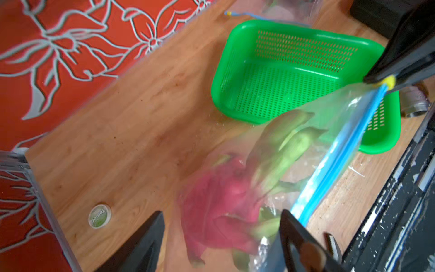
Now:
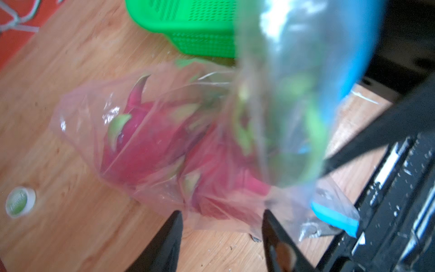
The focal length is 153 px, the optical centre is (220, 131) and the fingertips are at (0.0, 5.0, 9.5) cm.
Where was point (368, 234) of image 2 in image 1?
[357, 269]
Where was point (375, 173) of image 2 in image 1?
[361, 225]
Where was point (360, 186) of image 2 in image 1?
[352, 233]
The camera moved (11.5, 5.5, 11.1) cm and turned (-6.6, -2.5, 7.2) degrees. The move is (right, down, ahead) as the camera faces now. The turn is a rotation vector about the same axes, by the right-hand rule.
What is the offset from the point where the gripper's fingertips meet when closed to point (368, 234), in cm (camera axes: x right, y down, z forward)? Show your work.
Same point in image 1: (357, 269)
Lens distortion: small
Corrected for the turn = (357, 269) rotated by (6.6, 2.5, -7.2) degrees = (372, 228)
Disparity in y = 228 - 234 = -6 px, too small to triangulate
Depth by eye: about 20.4 cm
Right of the camera: about 19.9 cm
Down from the camera: about 13.0 cm
From the fingertips = (right, down, depth) - fingertips = (19.9, 13.0, 20.4) - (0.0, 5.0, 9.5) = (19.9, 8.0, 10.9) cm
Is that point where the fingertips would close? no
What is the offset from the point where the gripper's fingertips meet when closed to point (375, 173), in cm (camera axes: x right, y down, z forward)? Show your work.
Same point in image 1: (361, 225)
Lens distortion: small, but non-square pixels can throw off triangulation
Depth by eye: about 21.8 cm
Right of the camera: about 22.3 cm
Down from the camera: about 5.6 cm
From the fingertips = (right, down, depth) - fingertips = (22.3, 5.6, 21.8) - (0.0, 5.0, 9.5) = (22.3, 0.6, 12.3) cm
Is that point where the fingertips would close? no
